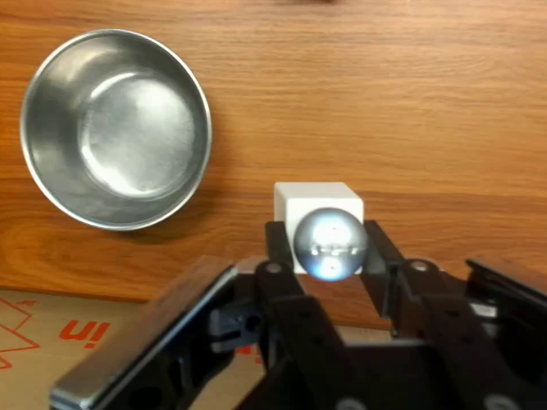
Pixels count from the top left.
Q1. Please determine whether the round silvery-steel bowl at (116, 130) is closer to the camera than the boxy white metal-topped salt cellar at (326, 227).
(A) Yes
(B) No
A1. B

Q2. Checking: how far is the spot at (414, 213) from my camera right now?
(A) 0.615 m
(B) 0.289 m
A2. B

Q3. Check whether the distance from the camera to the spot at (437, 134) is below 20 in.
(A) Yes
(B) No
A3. A

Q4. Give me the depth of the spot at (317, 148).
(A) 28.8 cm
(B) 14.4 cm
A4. A

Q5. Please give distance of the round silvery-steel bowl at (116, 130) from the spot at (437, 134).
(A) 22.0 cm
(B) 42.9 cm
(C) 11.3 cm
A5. A

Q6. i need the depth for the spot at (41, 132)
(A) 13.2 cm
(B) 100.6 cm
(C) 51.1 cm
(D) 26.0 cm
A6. D

